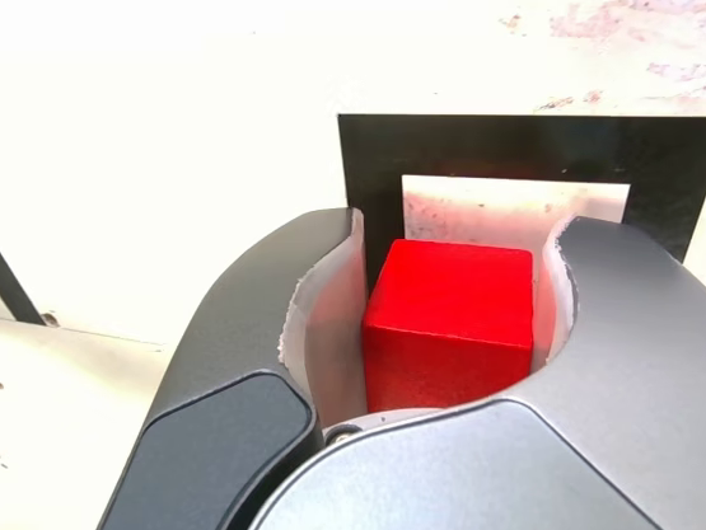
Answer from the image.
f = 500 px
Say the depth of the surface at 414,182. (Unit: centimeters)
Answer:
~14.7 cm.
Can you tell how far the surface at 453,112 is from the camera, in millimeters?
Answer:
~131 mm.
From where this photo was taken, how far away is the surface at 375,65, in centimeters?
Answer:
~13.0 cm.
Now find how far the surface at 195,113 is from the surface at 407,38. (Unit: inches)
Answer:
~2.8 in.
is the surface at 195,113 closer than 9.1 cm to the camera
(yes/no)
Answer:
No.
